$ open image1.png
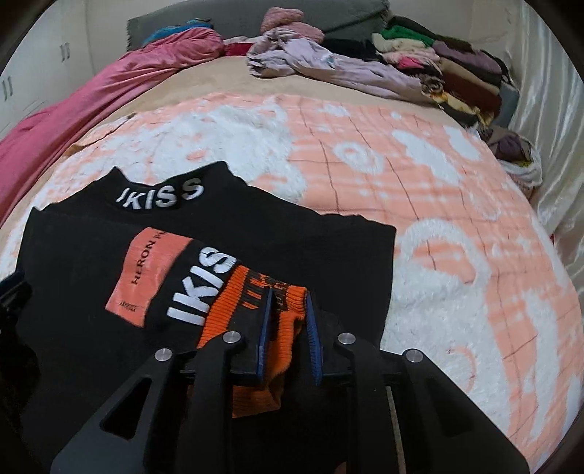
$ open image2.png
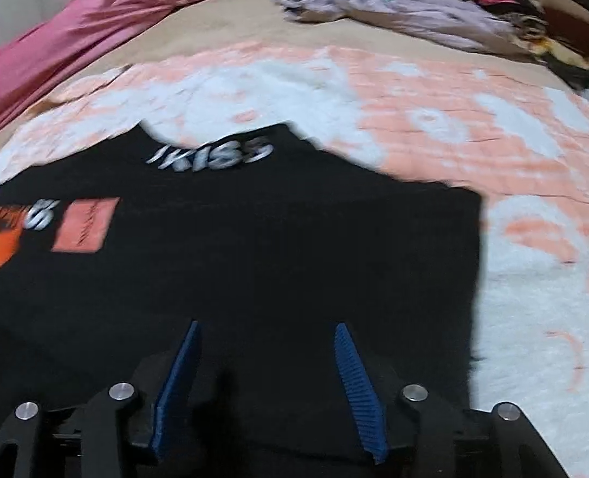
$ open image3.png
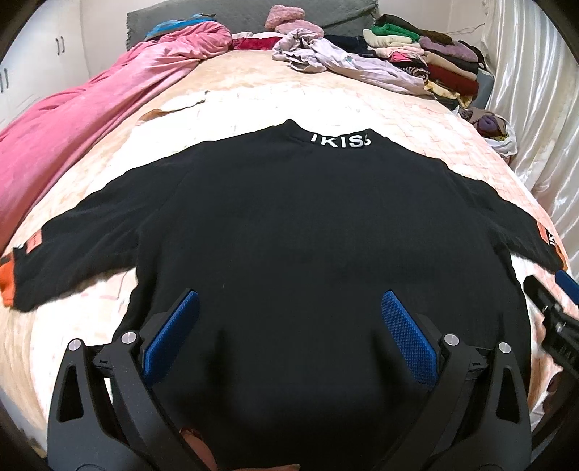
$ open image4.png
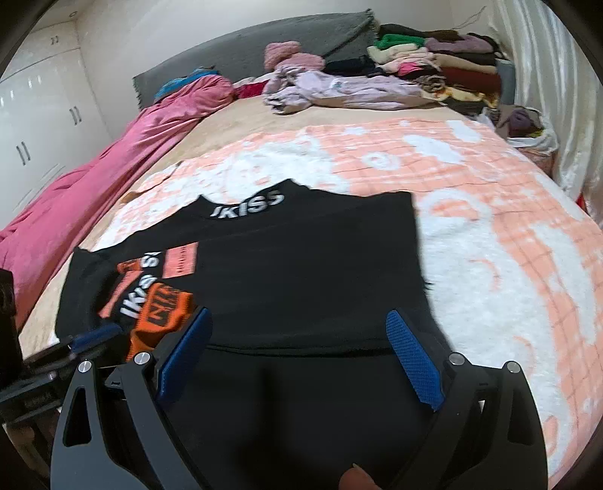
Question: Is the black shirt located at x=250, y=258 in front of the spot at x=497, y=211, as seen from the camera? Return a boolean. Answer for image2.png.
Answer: True

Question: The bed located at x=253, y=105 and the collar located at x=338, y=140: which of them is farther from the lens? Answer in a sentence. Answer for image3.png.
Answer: For the bed located at x=253, y=105 versus the collar located at x=338, y=140, the deeper object is the bed.

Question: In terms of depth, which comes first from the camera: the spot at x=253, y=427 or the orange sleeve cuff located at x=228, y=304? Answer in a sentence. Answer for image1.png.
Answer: Of the orange sleeve cuff located at x=228, y=304 and the spot at x=253, y=427, the one nearer the lens is the spot at x=253, y=427.

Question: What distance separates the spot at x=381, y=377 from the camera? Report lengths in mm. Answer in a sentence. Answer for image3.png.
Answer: In camera coordinates, the spot at x=381, y=377 has a depth of 120 millimeters.

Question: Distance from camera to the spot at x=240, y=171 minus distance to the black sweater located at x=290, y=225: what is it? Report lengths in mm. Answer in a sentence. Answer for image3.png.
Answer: The spot at x=240, y=171 sits deeper in the scene than the black sweater located at x=290, y=225, by 37 millimeters.

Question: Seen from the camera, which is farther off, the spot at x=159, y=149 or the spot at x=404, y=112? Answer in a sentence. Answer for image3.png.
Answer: Of the spot at x=159, y=149 and the spot at x=404, y=112, the camera is farther from the spot at x=404, y=112.

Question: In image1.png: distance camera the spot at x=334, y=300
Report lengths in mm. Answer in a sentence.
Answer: The camera sees the spot at x=334, y=300 at a depth of 120 millimeters.

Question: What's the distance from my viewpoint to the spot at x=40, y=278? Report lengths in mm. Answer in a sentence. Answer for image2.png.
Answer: The spot at x=40, y=278 has a depth from the camera of 169 millimeters.

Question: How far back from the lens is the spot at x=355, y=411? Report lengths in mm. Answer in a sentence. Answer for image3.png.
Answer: The spot at x=355, y=411 lies at roughly 105 millimeters from the camera.

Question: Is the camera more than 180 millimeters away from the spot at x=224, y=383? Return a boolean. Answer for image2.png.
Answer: False

